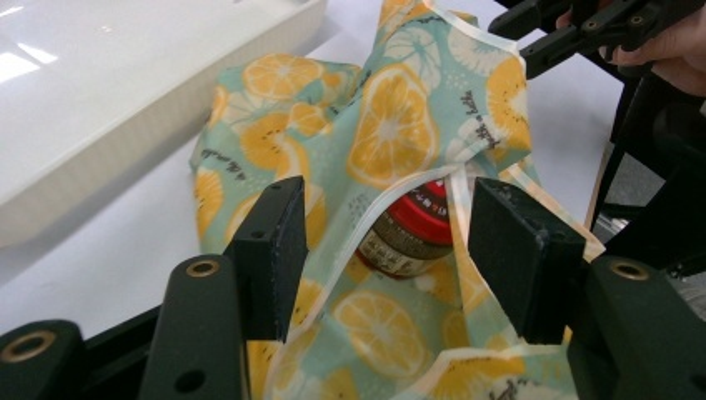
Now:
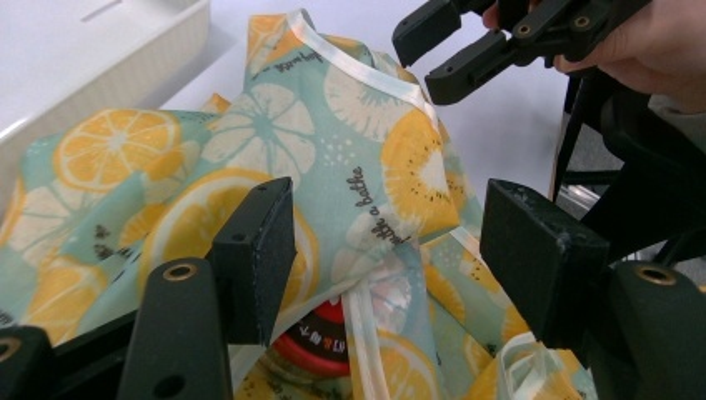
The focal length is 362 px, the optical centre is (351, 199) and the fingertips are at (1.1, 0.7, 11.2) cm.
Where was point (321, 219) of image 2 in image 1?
[442, 119]
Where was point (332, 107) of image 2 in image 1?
[452, 53]
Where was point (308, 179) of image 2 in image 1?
[436, 93]
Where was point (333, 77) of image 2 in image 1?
[454, 34]
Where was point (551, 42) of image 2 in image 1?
[612, 35]
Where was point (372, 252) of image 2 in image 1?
[472, 146]
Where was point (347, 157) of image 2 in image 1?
[461, 84]
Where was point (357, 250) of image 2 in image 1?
[464, 142]
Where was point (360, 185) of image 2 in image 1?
[470, 101]
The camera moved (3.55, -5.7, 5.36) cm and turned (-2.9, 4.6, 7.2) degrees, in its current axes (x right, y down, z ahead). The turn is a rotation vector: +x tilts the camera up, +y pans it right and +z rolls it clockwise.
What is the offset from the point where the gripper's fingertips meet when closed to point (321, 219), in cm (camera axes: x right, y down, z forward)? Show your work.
Same point in image 1: (442, 119)
Lens distortion: small
Without the rotation = (442, 119) rotated by (2.9, -4.6, -7.2) degrees = (401, 92)
Shift in y = 92 - 219 = -127 px
Pixels from centre = 92 - 199 = -107 px
Depth = (focal length * move down - pixels from centre * move ahead) / shift = (362 * (-5.7) - (-107) * 5.36) / (-127) = (-2063.4 - (-573.52)) / (-127) = -1489.88 / (-127) = 11.7 cm
Right of the camera = (x - centre x) * depth / focal length = (321 - 351) * 11.7 / 362 = -1.0 cm
Down from the camera = (y - centre y) * depth / focal length = (219 - 199) * 11.7 / 362 = 0.6 cm
From the fingertips = (right, down, depth) - fingertips = (-1.0, 0.6, 11.7) - (1.1, 0.7, 11.2) = (-2.1, -0.1, 0.5) cm
If I closed now, would that point be between the fingertips? maybe
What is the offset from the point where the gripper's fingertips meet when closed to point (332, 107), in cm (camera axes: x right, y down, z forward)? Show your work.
Same point in image 1: (452, 53)
Lens distortion: small
Without the rotation = (452, 53) rotated by (2.9, -4.6, -7.2) degrees = (403, 24)
Shift in y = 24 - 107 = -83 px
Pixels from centre = 24 - 199 = -175 px
Depth = (focal length * move down - pixels from centre * move ahead) / shift = (362 * (-5.7) - (-175) * 5.36) / (-83) = (-2063.4 - (-938)) / (-83) = -1125.4 / (-83) = 13.6 cm
Right of the camera = (x - centre x) * depth / focal length = (332 - 351) * 13.6 / 362 = -0.7 cm
Down from the camera = (y - centre y) * depth / focal length = (107 - 199) * 13.6 / 362 = -3.5 cm
From the fingertips = (right, down, depth) - fingertips = (-0.7, -3.5, 13.6) - (1.1, 0.7, 11.2) = (-1.8, -4.2, 2.4) cm
If I closed now, would that point be between the fingertips? no
